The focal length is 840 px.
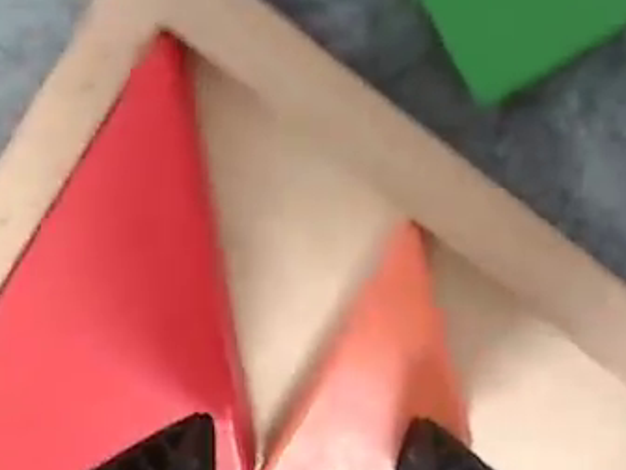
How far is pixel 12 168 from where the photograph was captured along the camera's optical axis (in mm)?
125

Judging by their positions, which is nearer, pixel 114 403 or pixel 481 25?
pixel 481 25

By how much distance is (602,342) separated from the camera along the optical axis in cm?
11.9

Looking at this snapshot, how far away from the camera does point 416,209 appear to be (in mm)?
119

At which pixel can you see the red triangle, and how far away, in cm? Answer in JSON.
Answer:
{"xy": [92, 345], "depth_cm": 13.2}

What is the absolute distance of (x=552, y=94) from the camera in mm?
120

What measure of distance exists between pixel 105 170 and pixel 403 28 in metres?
0.047

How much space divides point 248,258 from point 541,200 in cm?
4.4

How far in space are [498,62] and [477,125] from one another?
0.012m

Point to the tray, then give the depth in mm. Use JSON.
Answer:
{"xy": [10, 234], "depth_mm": 128}

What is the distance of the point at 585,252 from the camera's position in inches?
4.89

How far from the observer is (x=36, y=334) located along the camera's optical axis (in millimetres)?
132

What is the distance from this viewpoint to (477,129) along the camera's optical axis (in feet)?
0.401

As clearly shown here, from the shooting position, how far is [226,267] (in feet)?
0.426

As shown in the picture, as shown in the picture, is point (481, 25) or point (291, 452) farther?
point (291, 452)

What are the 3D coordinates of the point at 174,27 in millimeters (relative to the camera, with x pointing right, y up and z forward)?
(-19, 28, 118)

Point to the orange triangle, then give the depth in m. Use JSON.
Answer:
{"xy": [353, 422], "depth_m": 0.131}

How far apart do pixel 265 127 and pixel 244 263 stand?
21mm

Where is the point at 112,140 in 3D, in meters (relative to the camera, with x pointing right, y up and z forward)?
(-0.029, 0.014, 0.122)
